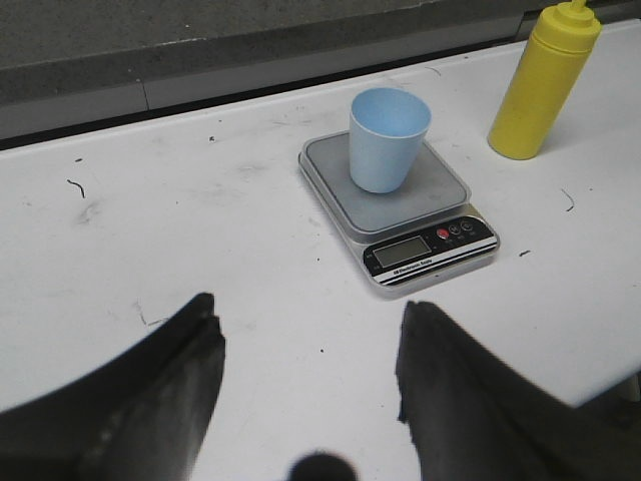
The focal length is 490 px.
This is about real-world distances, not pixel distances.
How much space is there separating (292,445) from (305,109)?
1.373 feet

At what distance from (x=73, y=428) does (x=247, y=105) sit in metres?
0.608

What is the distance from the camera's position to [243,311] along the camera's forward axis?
43.9 centimetres

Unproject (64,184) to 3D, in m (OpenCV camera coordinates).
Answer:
(-0.272, -0.035, 0.525)

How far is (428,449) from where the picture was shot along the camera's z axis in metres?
0.101

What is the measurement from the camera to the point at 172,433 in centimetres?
8.6

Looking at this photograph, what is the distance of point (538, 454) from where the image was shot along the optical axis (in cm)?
6.4

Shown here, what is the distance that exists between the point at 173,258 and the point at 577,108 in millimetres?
580

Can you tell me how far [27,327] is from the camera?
1.358ft

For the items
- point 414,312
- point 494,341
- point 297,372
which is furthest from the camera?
point 494,341

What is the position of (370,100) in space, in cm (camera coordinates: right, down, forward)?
(4.7, -11.3, 47.1)

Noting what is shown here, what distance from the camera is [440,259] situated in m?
0.468

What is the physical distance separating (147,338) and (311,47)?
1.942 feet

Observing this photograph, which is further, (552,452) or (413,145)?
(413,145)

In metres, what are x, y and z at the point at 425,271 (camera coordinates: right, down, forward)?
(0.097, 0.049, 0.458)

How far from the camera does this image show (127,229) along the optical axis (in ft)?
1.611

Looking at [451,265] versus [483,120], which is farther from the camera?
[483,120]

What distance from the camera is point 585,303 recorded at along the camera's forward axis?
47.2 cm

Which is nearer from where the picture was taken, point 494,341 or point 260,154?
point 494,341

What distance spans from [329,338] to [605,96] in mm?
573

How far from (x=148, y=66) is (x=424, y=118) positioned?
318 millimetres

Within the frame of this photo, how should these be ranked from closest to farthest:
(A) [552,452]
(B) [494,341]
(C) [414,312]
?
(A) [552,452]
(C) [414,312]
(B) [494,341]

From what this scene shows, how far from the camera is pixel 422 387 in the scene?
0.105 metres
